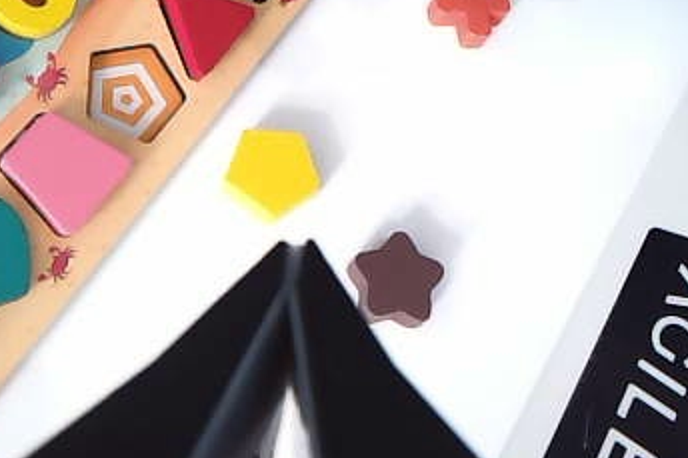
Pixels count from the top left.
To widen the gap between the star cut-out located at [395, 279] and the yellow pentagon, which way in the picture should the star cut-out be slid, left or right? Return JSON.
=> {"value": "right"}
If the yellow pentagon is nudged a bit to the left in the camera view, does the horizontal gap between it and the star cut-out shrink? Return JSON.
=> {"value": "no"}
